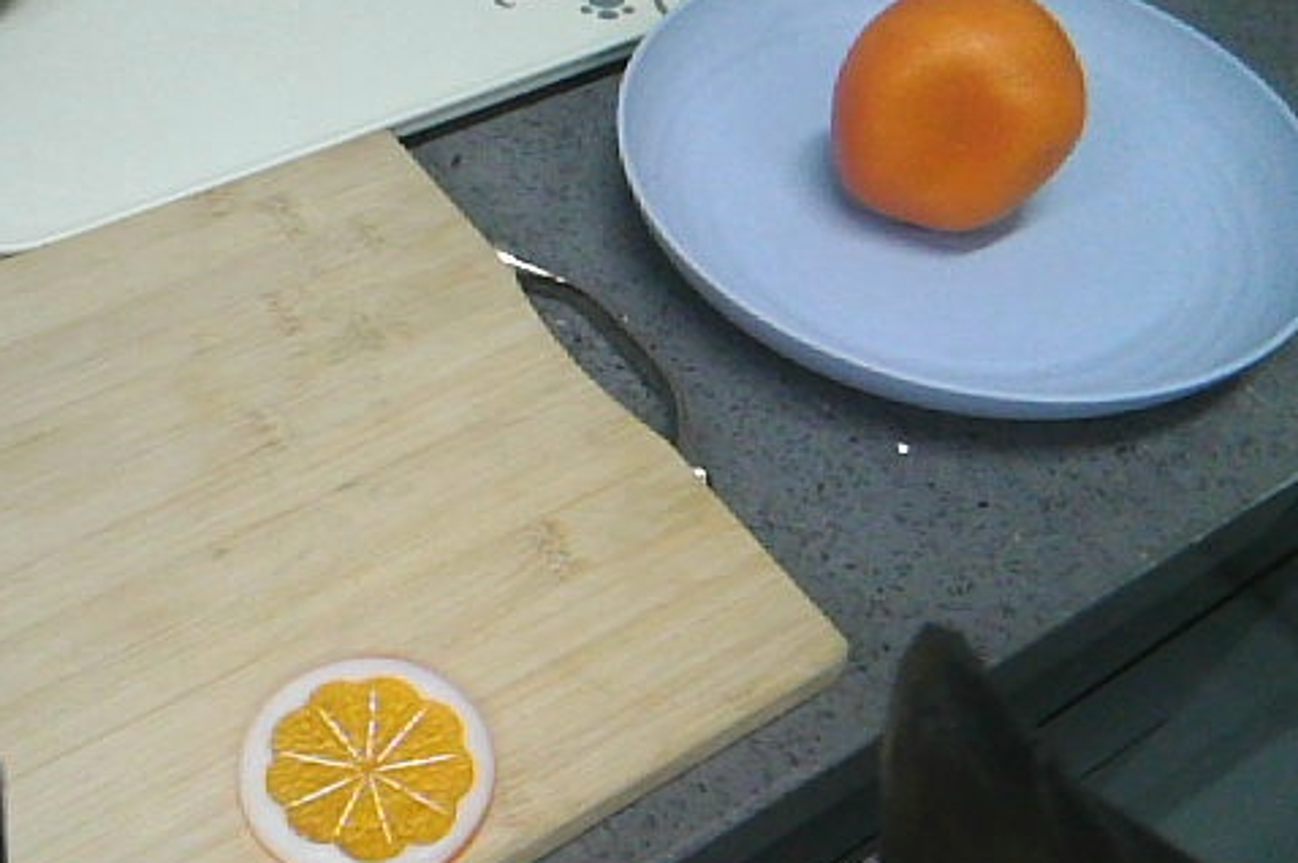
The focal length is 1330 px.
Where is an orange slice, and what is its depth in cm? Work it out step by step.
Location: (367, 785)
Edge pixels: (243, 773), (492, 773)
Size in the image = 492 - 243 = 249 px
True size ≈ 5.7 cm
Depth = focal length · true size / size in the image = 1330 · 5.7 / 249 = 30.4 cm
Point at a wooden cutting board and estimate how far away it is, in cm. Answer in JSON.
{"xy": [210, 446], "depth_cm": 36.7}
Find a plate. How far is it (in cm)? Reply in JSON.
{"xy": [1169, 256], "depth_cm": 43.7}
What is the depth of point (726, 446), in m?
0.390
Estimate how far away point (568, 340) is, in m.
0.411
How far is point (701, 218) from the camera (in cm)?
44.0
